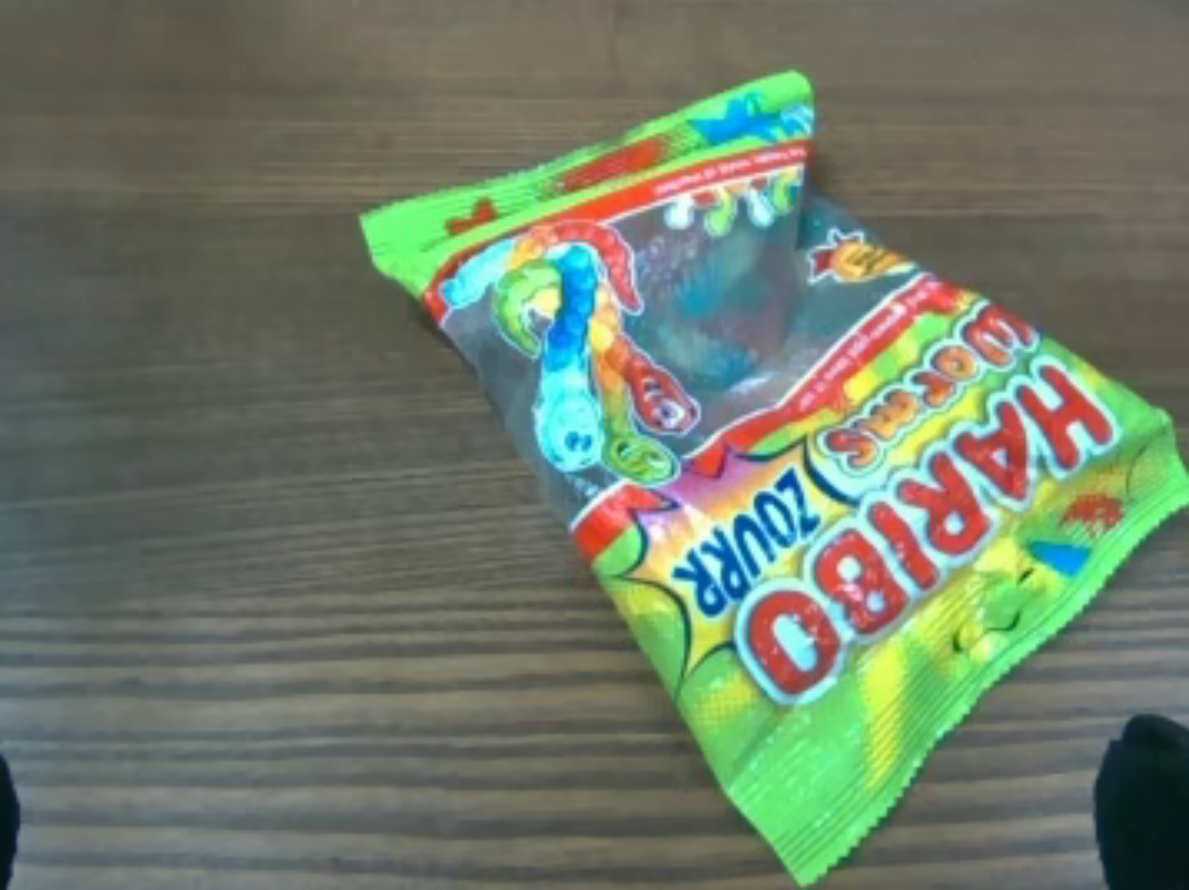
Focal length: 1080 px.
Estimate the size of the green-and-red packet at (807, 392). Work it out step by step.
True size ≈ 16.4 cm
Opposite edges: (635, 134), (997, 678)
Size in pixels = sqrt((997 - 635)^2 + (678 - 134)^2) = 653 px
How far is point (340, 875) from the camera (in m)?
0.212
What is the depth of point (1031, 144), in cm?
35.7
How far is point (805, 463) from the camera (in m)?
0.243
